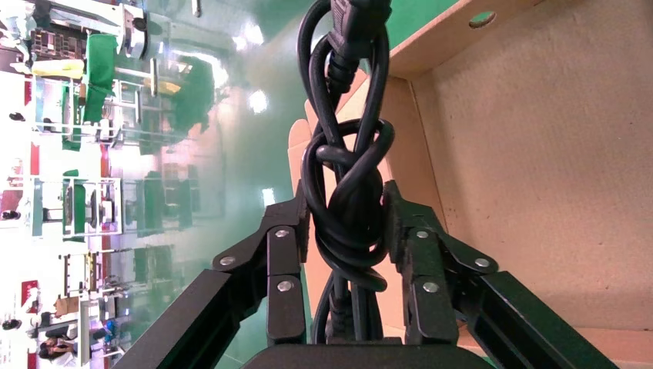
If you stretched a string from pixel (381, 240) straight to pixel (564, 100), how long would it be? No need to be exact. About 18 cm apart.
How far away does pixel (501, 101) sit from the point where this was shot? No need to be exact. About 26 cm.
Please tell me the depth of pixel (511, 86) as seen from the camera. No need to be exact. Looks like 26 cm.
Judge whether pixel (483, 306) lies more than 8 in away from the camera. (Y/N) N
